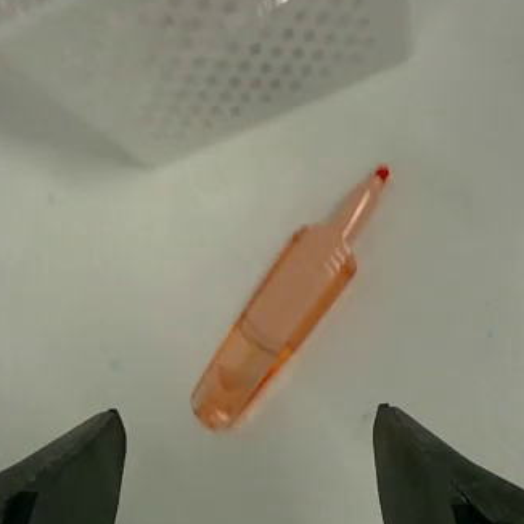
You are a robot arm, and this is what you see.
Prompt: Please estimate the real-world length of the orange marker, taking its longest visible dimension. Answer in cm.
Response: 12.3

Prompt: Range to the perforated white bin in cm?
Response: 19.0

Prompt: i need the depth for the orange marker
Answer in cm.
Response: 24.1

